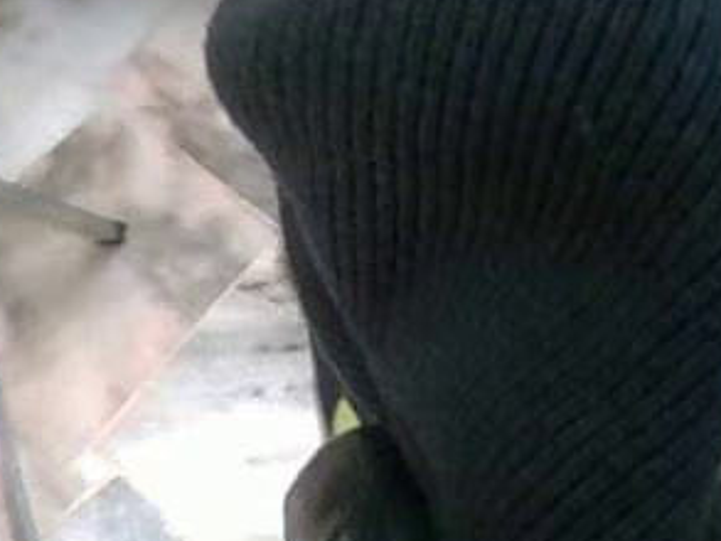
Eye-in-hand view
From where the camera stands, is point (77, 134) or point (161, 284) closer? point (161, 284)
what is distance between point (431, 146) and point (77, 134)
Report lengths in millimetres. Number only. 1145
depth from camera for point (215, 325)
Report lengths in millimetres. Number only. 959
